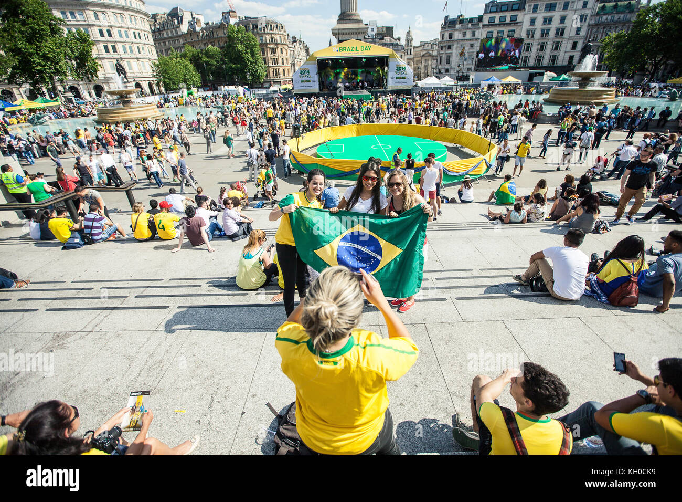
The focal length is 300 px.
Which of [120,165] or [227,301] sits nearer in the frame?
[227,301]

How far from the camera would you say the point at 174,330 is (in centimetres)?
434

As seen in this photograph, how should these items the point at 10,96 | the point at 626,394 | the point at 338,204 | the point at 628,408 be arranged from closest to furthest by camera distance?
the point at 628,408, the point at 626,394, the point at 338,204, the point at 10,96

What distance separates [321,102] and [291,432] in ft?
121

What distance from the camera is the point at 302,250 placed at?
4090 millimetres

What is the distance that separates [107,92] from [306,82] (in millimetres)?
26472

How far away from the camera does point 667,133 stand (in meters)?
15.2

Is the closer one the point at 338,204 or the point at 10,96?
the point at 338,204

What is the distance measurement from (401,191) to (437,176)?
4.65 meters

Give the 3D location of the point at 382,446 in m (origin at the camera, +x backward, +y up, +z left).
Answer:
(-1.97, -1.29, -0.28)

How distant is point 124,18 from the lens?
7719 cm

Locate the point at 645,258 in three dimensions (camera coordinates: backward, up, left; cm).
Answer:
(-620, -15, -634)

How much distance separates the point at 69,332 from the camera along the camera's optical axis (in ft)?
14.3

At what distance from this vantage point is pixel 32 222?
8.11 metres

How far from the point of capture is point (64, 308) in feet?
16.2

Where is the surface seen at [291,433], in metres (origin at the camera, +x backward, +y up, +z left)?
(-2.48, -1.52, 0.41)

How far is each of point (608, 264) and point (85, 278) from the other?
928 cm

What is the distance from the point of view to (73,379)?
11.6ft

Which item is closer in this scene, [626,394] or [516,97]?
[626,394]

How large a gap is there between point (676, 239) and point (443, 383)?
4188 mm

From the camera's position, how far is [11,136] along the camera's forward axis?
22.0 meters

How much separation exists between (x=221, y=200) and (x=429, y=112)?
24.7 metres

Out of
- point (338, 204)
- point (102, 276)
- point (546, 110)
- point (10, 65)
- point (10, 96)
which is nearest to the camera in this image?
point (338, 204)
